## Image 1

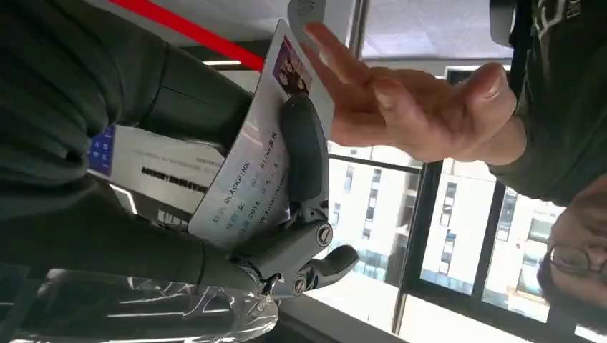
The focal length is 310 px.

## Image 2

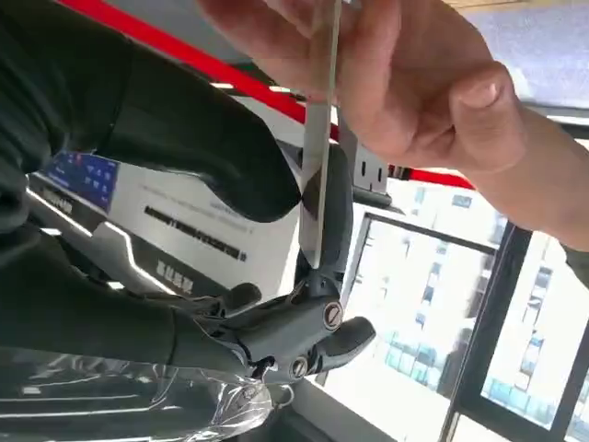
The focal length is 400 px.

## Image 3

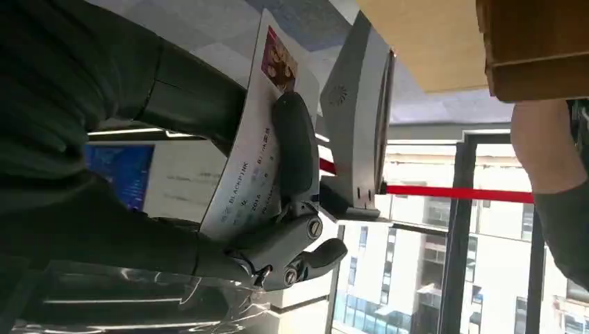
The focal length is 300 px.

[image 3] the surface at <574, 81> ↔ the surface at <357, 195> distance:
3 feet.
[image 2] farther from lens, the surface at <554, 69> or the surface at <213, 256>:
The surface at <213, 256>.
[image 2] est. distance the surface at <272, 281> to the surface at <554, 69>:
8 feet.
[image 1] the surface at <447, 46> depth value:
9 feet.
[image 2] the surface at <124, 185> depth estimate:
16 feet.
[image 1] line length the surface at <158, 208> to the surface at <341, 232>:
8 feet.
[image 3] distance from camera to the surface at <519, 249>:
9 feet.
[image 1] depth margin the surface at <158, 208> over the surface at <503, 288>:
4 feet.
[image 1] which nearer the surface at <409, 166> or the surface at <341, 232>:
The surface at <409, 166>.
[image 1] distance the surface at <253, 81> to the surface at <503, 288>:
11 feet.
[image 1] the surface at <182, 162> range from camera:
12 feet.
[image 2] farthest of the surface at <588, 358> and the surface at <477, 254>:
The surface at <477, 254>.
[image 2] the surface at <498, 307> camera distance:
10 feet.
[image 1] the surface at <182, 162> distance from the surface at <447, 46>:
10 feet.
